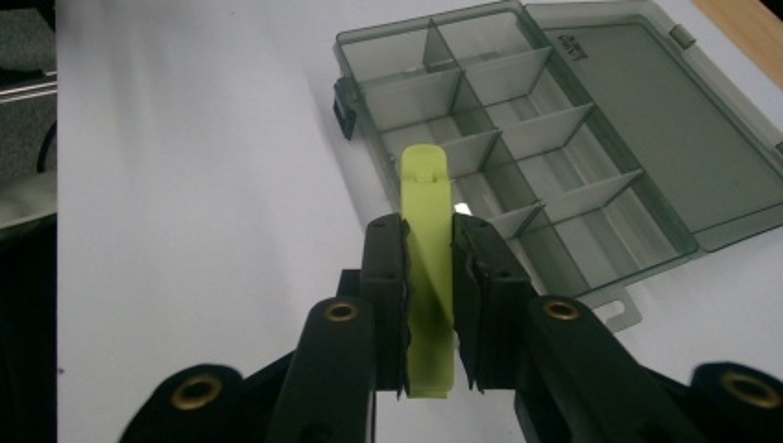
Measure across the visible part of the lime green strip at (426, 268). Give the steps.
Physical size ≈ 5.8 cm
Edges: (425, 144), (429, 397)
Apparent size = √((429 − 425)² + (397 − 144)²) = 253 px
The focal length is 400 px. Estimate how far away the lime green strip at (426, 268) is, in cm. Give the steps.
Distance = focal length × physical size / apparent size = 400 × 5.8 / 253 = 9.2 cm
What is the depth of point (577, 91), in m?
0.243
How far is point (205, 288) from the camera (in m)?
0.214
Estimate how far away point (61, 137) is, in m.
0.252
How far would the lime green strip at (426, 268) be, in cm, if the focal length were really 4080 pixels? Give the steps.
Distance = focal length × physical size / apparent size = 4080 × 5.8 / 253 = 93.5 cm
